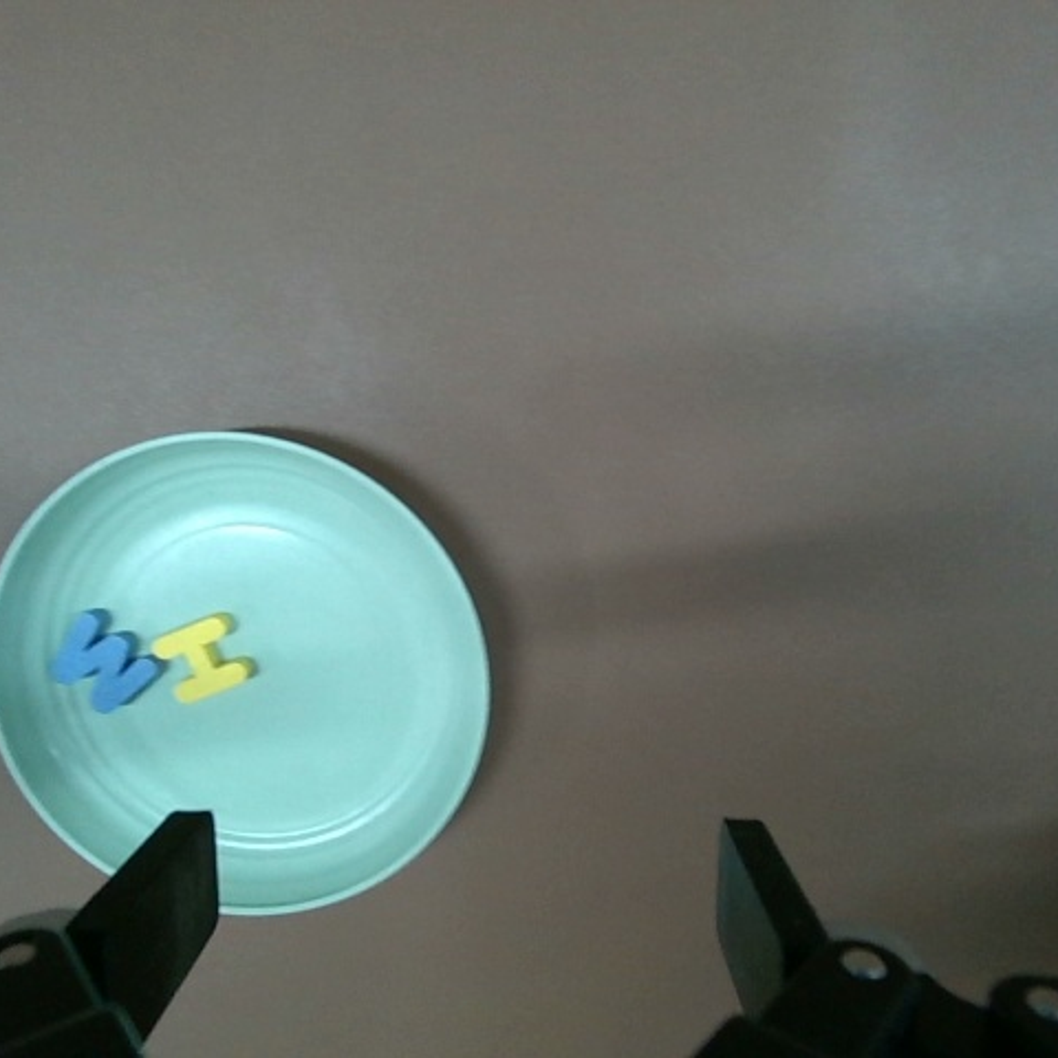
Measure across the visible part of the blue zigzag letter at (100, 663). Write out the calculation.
Real size ≈ 3.7 cm
Edge pixels: (69, 633), (134, 696)
Size in pixels = √((134 - 69)² + (696 - 633)²) = 91 px
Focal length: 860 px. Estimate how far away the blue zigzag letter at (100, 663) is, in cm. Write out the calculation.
Distance = focal length · real size / size in pixels = 860 · 3.7 / 91 = 35.0 cm
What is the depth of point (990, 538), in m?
0.349
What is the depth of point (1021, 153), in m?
0.321
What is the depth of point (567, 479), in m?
0.344
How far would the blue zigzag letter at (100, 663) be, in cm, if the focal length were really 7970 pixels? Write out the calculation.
Distance = focal length · real size / size in pixels = 7970 · 3.7 / 91 = 324.1 cm
